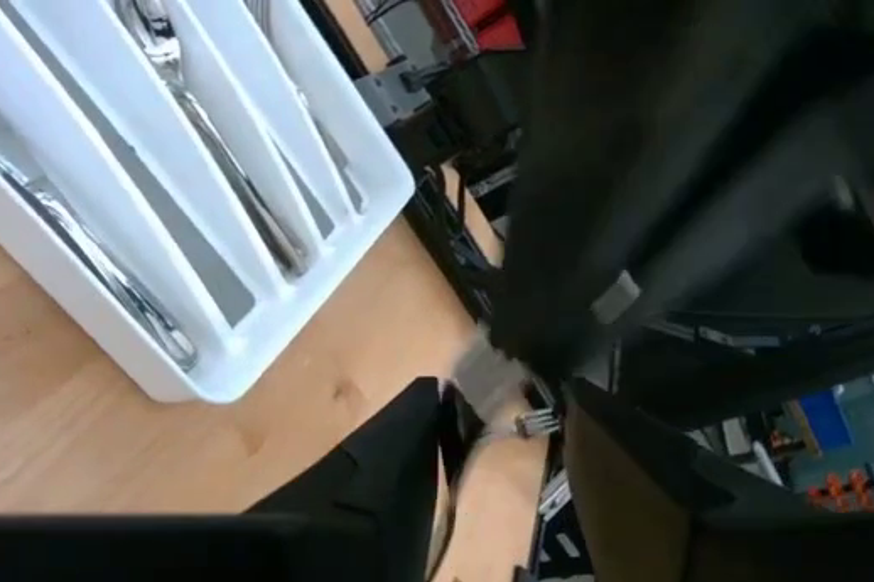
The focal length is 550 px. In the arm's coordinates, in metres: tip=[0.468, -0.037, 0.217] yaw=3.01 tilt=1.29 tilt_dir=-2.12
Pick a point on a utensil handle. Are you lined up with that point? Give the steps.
Utensil handle: at (284, 243)
Spot straight below the gripper: (16, 580)
Offset right in the picture ~ 0.051 m
Offset up in the picture ~ 0.223 m
Picture right, in the arm's axes = (cos(yaw), sin(yaw)) = (cos(3.01), sin(3.01)) = (-0.991, 0.131)
Picture up, in the arm's axes = (-sin(yaw), cos(yaw)) = (-0.131, -0.991)
Move = offset right * picture right + offset up * picture up = 0.051 * (-0.991, 0.131) + 0.223 * (-0.131, -0.991) = (-0.080, -0.214) m
Goal = tip + move = (0.468, -0.037) + (-0.080, -0.214) = (0.388, -0.251) m
Distance to move = sqrt((-0.080)**2 + (-0.214)**2) = 0.228 m
Lined up (within 0.02 m)? 0.228 >= 0.02, so no
